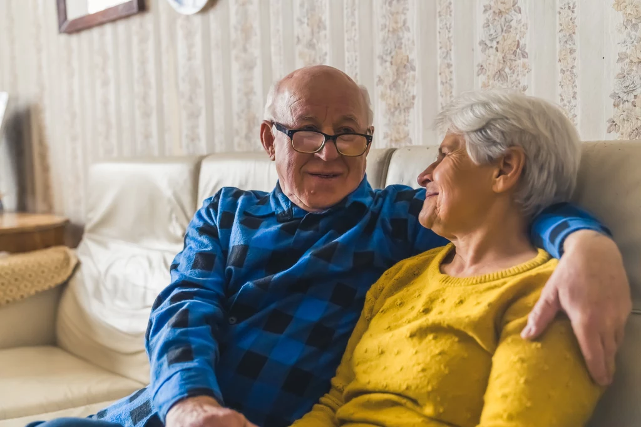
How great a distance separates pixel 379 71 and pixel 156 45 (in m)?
1.21

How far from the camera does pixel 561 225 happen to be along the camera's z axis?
0.94 m

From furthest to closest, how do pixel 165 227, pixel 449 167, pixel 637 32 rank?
pixel 165 227
pixel 637 32
pixel 449 167

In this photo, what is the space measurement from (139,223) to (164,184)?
196 millimetres

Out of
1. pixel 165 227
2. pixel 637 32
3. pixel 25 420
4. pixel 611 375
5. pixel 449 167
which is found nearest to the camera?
pixel 611 375

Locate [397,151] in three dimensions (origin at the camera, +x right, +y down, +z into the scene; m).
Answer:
(0.19, -0.15, 1.49)

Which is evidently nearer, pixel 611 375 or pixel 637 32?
pixel 611 375

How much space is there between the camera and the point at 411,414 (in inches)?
38.2

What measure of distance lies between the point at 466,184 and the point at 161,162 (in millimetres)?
1379

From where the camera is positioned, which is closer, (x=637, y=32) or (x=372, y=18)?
(x=637, y=32)

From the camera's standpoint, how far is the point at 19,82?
351 cm

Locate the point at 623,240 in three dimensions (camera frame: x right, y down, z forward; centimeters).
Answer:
(49, 4, 99)

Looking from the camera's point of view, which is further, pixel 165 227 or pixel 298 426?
pixel 165 227

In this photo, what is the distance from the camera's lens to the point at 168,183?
82.0 inches

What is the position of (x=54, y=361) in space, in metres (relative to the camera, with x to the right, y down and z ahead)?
(-0.90, 0.50, 2.09)

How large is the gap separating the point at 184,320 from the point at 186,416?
215 millimetres

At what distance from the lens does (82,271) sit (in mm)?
2361

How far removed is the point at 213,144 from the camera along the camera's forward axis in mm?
2426

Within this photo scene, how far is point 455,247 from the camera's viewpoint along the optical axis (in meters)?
1.13

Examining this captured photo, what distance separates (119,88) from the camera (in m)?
2.84

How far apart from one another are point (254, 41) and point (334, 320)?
1.30 metres

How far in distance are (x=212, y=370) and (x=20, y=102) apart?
301 cm

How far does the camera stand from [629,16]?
1269 millimetres
